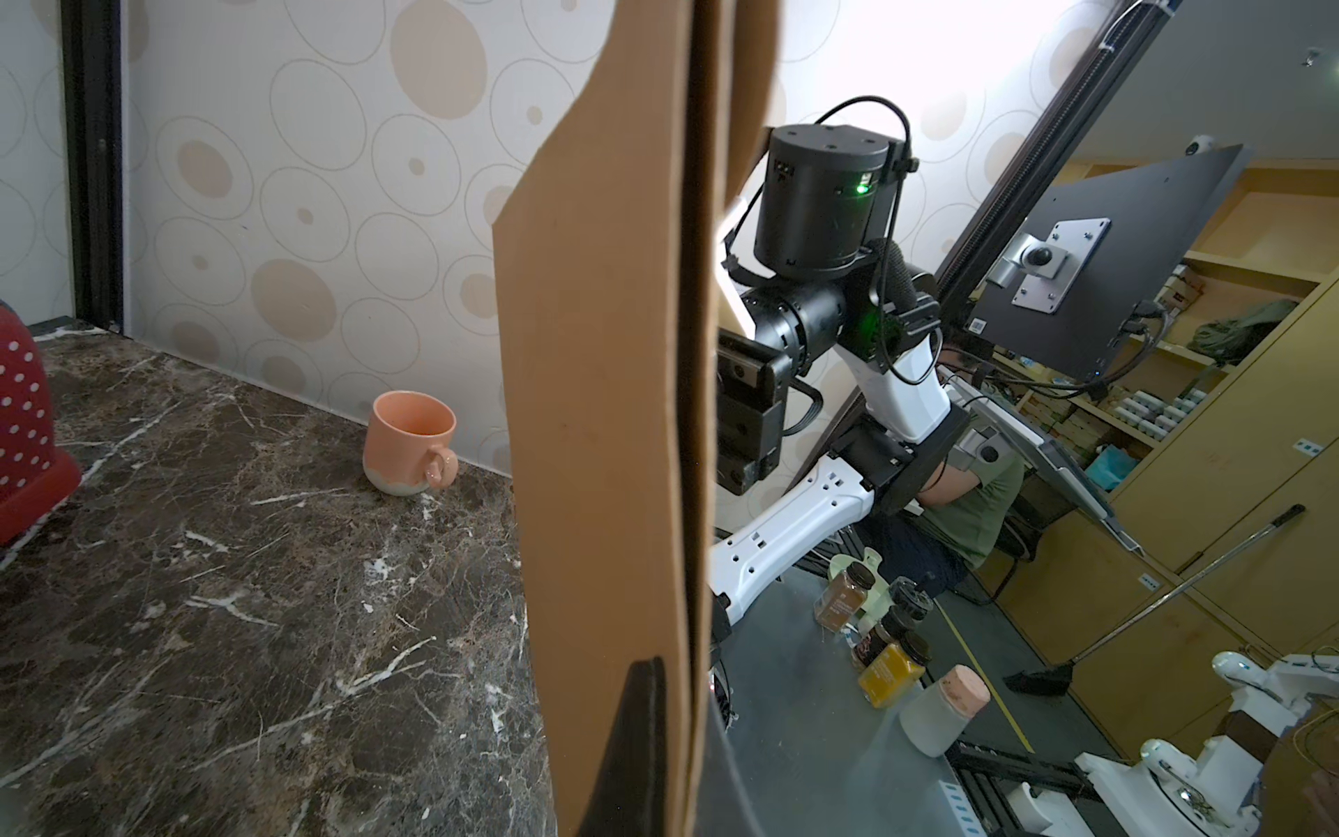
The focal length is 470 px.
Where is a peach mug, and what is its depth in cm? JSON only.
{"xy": [411, 463], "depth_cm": 54.5}
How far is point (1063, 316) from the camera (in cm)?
59.4
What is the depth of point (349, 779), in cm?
34.4
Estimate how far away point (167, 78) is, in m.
0.525
